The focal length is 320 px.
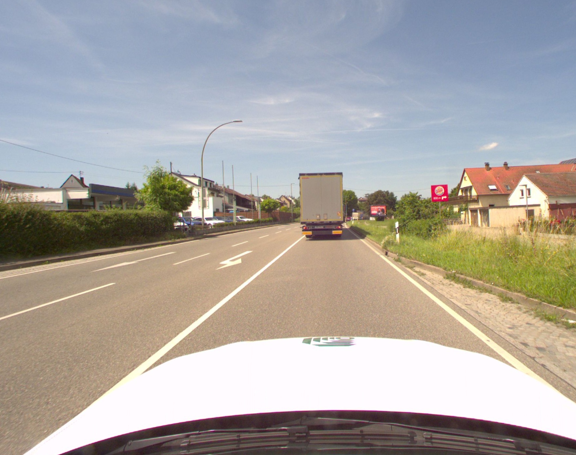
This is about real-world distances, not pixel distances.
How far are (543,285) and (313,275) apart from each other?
481cm

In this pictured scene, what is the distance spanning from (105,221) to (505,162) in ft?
188

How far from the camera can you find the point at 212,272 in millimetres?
8961

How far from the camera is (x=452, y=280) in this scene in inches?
277

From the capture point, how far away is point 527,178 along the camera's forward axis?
1460 inches

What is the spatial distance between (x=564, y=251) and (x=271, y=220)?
46.4 m

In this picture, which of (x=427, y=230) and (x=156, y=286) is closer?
(x=156, y=286)

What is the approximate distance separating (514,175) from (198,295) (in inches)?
2283

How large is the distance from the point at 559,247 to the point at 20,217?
1730cm

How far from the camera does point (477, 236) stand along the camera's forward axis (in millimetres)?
9408

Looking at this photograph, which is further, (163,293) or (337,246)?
(337,246)

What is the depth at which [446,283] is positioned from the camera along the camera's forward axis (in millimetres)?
6806

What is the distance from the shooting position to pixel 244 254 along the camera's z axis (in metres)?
13.2

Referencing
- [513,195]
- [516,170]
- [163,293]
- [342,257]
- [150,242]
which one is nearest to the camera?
[163,293]

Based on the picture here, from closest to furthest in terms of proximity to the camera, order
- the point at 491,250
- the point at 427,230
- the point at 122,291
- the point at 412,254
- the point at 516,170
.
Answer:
the point at 122,291
the point at 491,250
the point at 412,254
the point at 427,230
the point at 516,170

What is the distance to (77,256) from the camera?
1409cm

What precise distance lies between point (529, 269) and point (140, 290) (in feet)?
26.6

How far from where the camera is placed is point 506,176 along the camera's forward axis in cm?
4860

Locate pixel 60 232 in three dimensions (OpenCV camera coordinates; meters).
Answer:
(-9.61, 0.16, 14.99)

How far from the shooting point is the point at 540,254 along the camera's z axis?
694 cm

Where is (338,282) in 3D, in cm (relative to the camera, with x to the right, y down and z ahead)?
(116, 123, 718)

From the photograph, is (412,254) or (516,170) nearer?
(412,254)

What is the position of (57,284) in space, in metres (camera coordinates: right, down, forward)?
(-5.41, 1.32, 8.37)
